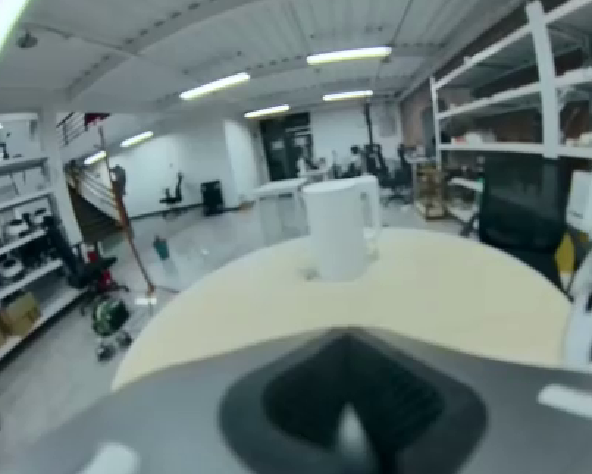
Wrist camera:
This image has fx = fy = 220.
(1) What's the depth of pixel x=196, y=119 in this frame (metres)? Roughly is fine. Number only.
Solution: 4.7
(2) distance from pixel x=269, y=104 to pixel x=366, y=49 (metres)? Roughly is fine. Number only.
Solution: 2.8
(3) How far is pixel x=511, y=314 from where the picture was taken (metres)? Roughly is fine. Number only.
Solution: 0.3
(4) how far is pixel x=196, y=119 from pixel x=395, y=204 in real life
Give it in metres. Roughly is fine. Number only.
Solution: 4.8
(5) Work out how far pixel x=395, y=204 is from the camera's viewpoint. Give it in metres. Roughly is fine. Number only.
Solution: 3.7
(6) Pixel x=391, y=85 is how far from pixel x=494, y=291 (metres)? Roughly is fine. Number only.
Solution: 5.6
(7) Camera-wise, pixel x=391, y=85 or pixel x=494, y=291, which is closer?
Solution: pixel x=494, y=291
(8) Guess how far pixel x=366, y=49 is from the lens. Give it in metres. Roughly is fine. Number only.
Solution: 2.3
